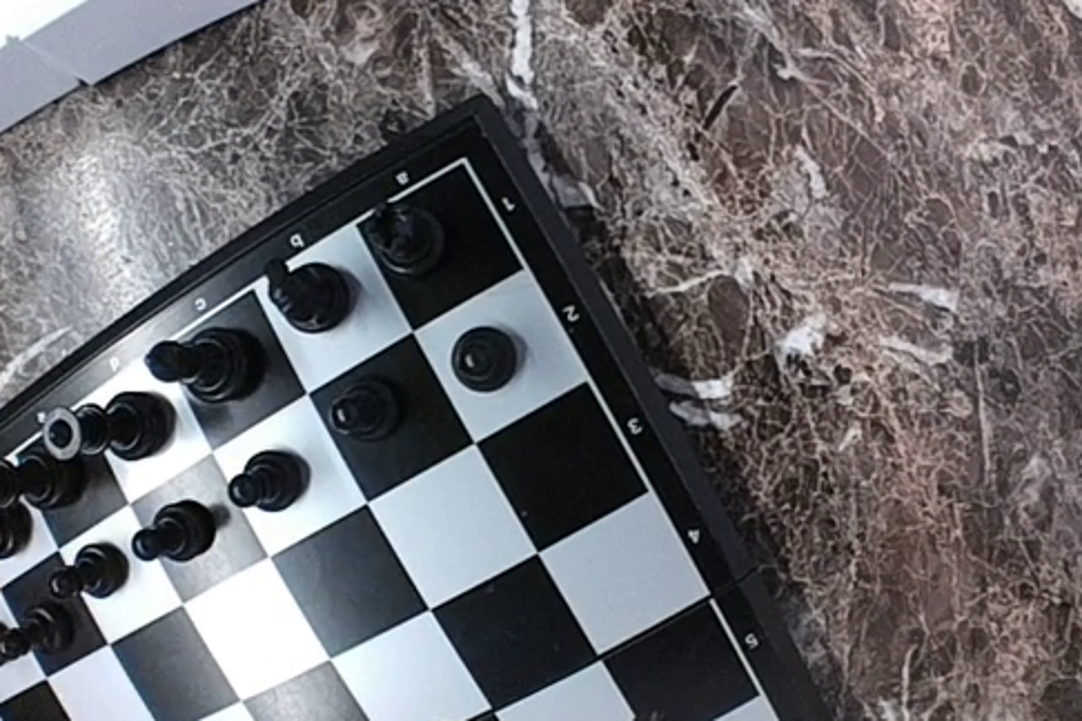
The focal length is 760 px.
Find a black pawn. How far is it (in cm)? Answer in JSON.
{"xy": [270, 486], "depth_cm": 17.7}
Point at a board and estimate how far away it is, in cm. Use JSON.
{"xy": [522, 570], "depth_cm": 18.7}
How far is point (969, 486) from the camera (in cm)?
20.0
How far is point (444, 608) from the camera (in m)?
0.187
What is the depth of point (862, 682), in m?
0.201
